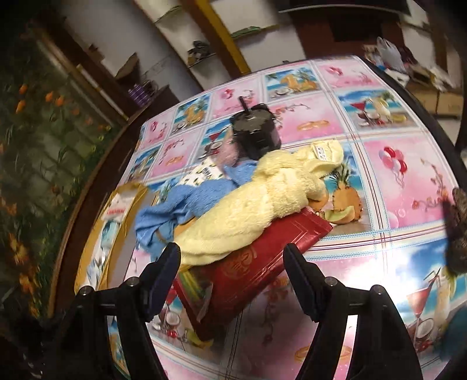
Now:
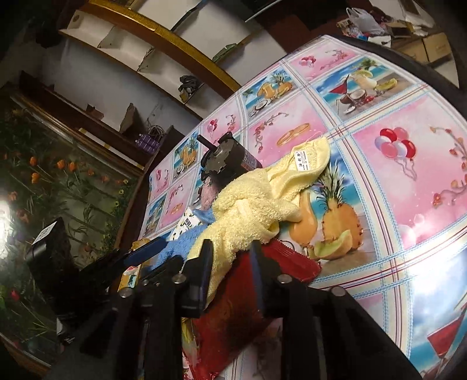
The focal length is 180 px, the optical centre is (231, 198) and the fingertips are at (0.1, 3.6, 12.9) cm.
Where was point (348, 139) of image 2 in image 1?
[359, 144]
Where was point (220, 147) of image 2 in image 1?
[252, 113]
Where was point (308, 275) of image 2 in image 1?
[323, 231]
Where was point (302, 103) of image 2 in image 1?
[324, 103]
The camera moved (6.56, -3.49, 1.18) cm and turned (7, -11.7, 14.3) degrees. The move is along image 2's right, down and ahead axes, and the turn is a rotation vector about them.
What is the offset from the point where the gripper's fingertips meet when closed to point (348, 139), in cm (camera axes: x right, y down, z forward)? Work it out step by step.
Match in image 1: (359, 144)
Lens distortion: too large to triangulate
Estimated depth ≈ 15.0 cm
Right of the camera ≈ 12.0 cm
Down from the camera ≈ -6.0 cm
From the fingertips = (right, down, depth) - fingertips = (12.0, -6.0, 15.0) - (0.1, 3.6, 12.9) = (11.9, -9.6, 2.1) cm
Between the fingers? no
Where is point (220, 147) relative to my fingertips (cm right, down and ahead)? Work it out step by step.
Match in image 1: (252, 113)
Lens distortion: small
Corrected for the turn = (252, 113) rotated by (-7, 11.7, -14.3) degrees = (269, 129)
Shift in x = 269 - 220 = 49 px
Pixels from centre = 269 - 231 = 38 px
Depth = (focal length × move right - pixels from centre × move ahead) / shift = (180 × 6.56 - 38 × 1.18) / 49 = (1180.8 - 44.84) / 49 = 1135.96 / 49 = 23.2 cm
Right of the camera ≈ -1.5 cm
Down from the camera ≈ -6.8 cm
From the fingertips = (right, down, depth) - fingertips = (-1.5, -6.8, 23.2) - (0.1, 3.6, 12.9) = (-1.6, -10.4, 10.3) cm
Between the fingers? no
